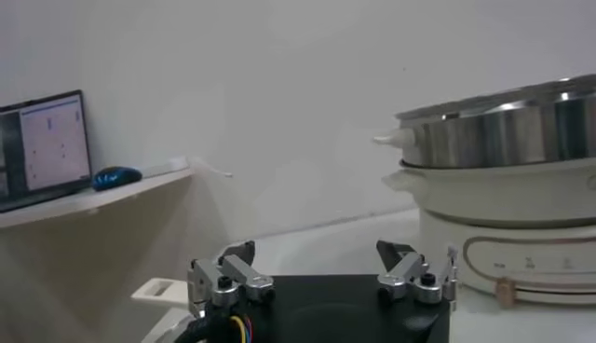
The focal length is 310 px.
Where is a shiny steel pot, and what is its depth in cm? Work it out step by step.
Position in the image: (526, 125)
Edges: (483, 96), (493, 166)
Size in the image = √((493 − 483)² + (166 − 96)²) = 71 px
Real size ≈ 7.0 cm
Depth = focal length × real size / size in the image = 310 × 7.0 / 71 = 30.6 cm
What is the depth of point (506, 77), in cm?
67.4
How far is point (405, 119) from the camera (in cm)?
39.8
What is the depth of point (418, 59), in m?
0.688
